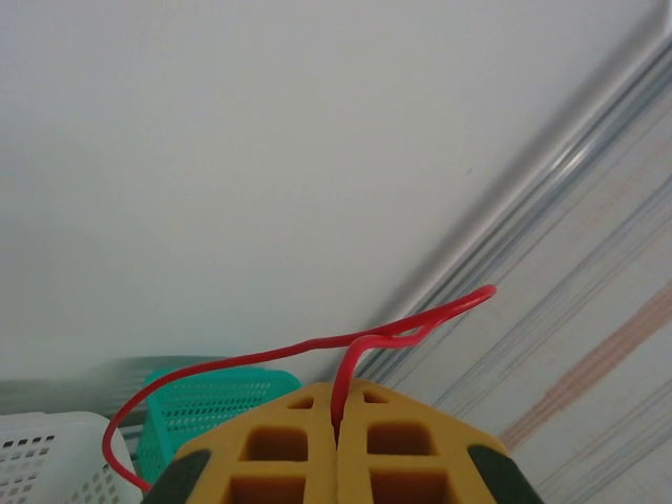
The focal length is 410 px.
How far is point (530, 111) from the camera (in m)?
0.663
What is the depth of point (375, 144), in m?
0.503
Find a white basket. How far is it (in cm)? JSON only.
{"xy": [53, 462], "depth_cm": 38.0}
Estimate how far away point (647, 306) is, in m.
0.604
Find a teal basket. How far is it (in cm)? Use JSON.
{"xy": [185, 408], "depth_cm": 54.1}
